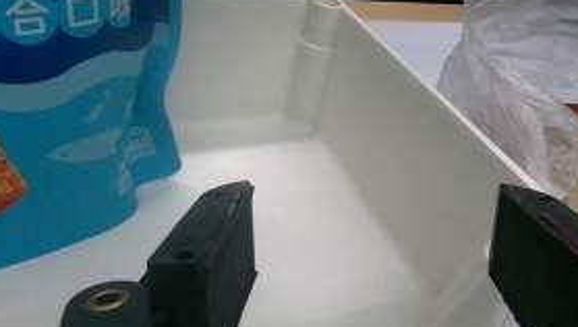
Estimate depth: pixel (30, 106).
153 mm
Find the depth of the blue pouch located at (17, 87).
148 mm
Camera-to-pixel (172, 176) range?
244 mm
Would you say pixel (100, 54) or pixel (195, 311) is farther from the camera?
Pixel (100, 54)
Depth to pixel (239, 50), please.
259 mm
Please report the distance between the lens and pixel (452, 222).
191 mm
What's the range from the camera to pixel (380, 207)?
237 mm
